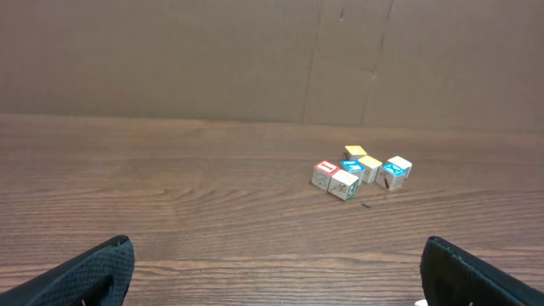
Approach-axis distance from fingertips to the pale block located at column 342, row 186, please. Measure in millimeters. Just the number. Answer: 263
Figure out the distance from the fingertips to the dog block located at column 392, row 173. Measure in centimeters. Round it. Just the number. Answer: 38
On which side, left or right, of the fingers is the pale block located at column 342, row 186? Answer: right
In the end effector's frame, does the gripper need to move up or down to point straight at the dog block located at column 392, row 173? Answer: down
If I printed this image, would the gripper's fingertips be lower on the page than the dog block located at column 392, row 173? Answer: yes
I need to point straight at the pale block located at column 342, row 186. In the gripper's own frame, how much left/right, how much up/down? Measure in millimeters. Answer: right 100, then down 143
